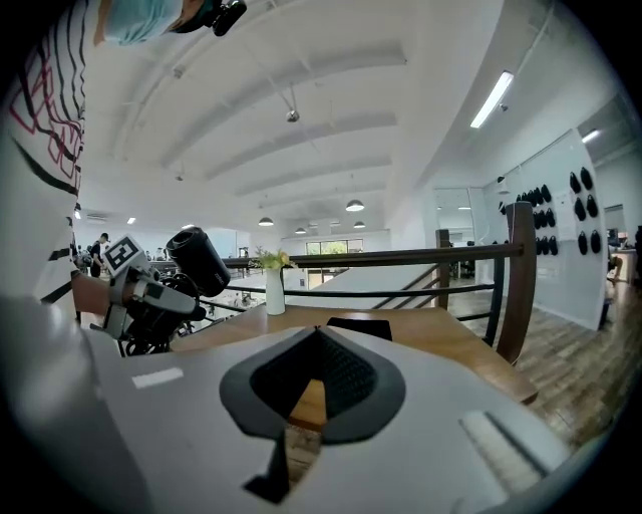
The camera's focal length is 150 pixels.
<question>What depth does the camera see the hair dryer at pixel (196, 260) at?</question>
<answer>0.2 meters.</answer>
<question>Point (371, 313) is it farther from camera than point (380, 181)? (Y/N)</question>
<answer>N.</answer>
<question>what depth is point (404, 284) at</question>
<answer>2.1 meters.</answer>
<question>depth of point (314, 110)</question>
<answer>2.3 meters.</answer>
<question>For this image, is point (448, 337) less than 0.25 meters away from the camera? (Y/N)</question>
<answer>N.</answer>
